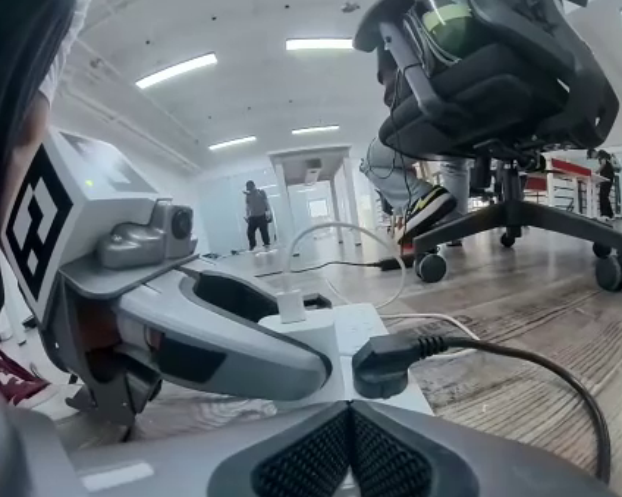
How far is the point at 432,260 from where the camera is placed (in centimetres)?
40.9

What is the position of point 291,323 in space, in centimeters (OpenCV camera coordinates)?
(-1.1, 3.7, 10.9)

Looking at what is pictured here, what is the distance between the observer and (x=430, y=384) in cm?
13.3

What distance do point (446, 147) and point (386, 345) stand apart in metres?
0.64

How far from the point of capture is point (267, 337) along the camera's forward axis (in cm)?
9.1

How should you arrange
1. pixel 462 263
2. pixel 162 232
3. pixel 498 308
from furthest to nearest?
pixel 462 263 → pixel 498 308 → pixel 162 232

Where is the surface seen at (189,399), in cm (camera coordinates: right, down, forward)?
(-12.0, 13.3, 16.9)

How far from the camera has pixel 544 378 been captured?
0.298 feet

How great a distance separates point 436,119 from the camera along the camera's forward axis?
1.409ft

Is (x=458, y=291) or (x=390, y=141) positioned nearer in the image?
(x=458, y=291)

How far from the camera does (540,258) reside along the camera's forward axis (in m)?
0.42

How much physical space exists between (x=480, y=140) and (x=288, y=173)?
1.62 m

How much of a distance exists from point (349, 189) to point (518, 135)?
1.42 meters

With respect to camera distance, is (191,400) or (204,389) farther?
(191,400)

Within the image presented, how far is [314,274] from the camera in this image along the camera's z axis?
72.6 centimetres

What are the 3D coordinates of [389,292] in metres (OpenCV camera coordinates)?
(0.152, 0.083, 0.406)

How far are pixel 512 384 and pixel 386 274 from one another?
1.501 ft

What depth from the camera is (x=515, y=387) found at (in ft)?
0.32

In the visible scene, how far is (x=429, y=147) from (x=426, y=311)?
523 mm

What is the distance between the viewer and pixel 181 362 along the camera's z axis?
0.08 m

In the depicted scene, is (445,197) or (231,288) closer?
(231,288)

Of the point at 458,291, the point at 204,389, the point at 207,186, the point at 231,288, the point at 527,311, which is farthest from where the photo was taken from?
the point at 207,186

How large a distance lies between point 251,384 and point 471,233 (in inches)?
20.70
